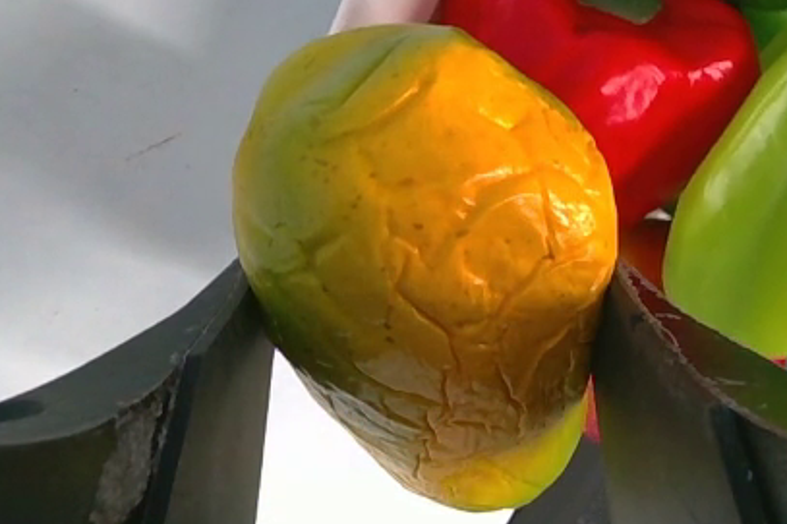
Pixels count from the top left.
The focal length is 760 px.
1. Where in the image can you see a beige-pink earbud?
I can't find the beige-pink earbud in this picture.
